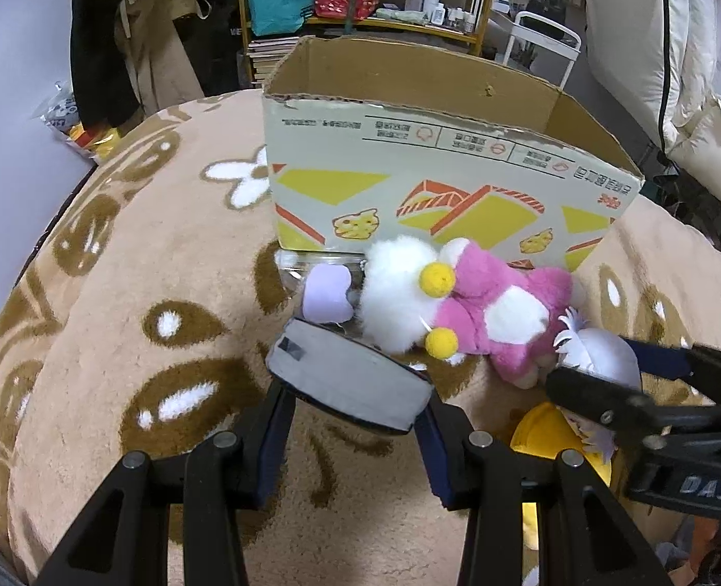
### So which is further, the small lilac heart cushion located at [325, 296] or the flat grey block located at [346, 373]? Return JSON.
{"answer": "small lilac heart cushion"}

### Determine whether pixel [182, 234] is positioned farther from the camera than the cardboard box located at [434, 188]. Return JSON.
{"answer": true}

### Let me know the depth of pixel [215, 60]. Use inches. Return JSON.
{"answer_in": 29.7}

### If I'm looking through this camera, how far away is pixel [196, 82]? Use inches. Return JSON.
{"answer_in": 27.9}

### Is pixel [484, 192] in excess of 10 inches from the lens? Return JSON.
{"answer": false}

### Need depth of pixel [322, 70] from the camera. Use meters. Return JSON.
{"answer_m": 0.219}

